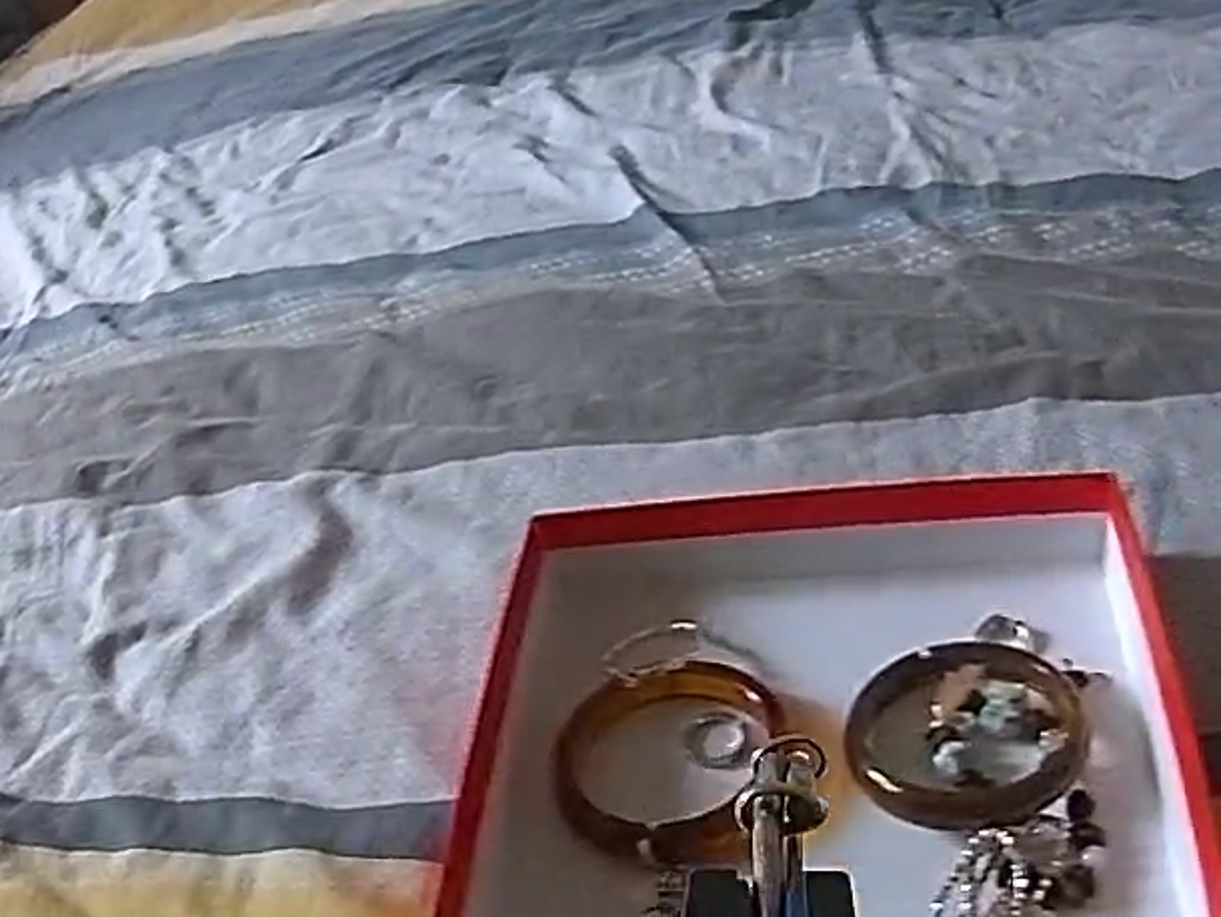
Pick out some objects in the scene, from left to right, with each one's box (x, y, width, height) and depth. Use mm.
1. brown bangle: [550, 659, 235, 210]; 356 mm
2. brown bangle: [843, 637, 246, 196]; 352 mm

